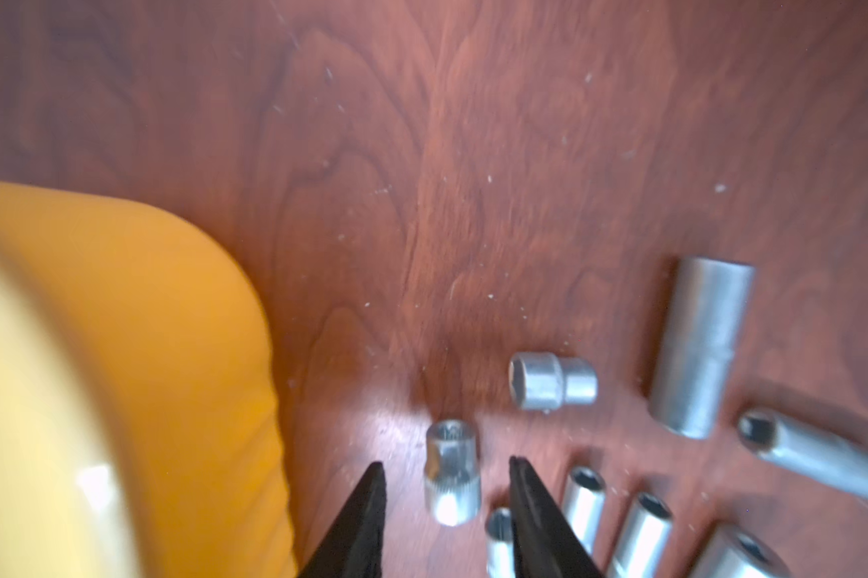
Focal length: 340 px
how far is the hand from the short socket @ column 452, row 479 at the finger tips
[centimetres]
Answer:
0.5 centimetres.
